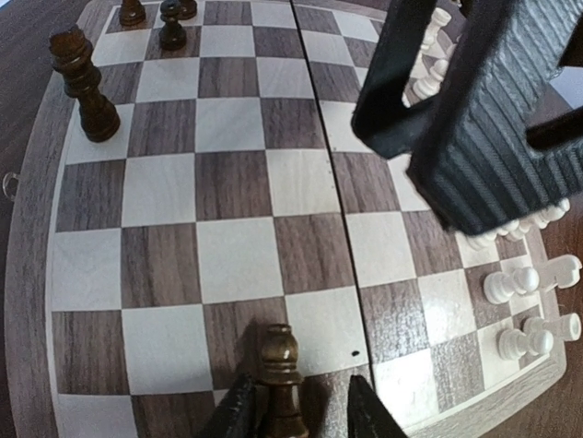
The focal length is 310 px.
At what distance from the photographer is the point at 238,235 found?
11.4 cm

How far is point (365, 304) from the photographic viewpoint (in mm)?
115

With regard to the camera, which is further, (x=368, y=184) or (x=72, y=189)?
(x=368, y=184)

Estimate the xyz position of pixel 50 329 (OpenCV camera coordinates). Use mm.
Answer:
(-89, 40, 85)

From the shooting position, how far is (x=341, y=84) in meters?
0.156

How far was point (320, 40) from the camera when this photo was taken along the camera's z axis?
0.167 metres

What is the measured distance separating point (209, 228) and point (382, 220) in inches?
2.83

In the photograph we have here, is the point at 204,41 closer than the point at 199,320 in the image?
No

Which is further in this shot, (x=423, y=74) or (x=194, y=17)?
(x=423, y=74)

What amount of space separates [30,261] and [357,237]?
0.134 m

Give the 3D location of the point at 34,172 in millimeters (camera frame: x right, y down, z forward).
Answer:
(-113, -21, 104)

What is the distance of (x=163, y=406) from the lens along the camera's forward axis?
3.40 inches

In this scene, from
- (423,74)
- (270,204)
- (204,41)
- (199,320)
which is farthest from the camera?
(423,74)

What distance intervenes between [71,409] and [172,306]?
2.27 inches

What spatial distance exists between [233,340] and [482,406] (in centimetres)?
11.9

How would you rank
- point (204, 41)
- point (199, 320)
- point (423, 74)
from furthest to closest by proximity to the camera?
point (423, 74) > point (204, 41) > point (199, 320)

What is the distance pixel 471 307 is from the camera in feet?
0.408

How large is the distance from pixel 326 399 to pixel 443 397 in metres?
0.054

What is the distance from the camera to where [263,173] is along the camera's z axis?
0.412 feet

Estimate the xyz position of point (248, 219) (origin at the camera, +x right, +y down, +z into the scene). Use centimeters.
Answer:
(-1.6, 0.0, 11.7)

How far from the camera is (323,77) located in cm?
15.5

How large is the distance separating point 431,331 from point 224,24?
0.195m

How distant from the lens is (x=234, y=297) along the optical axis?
106 mm
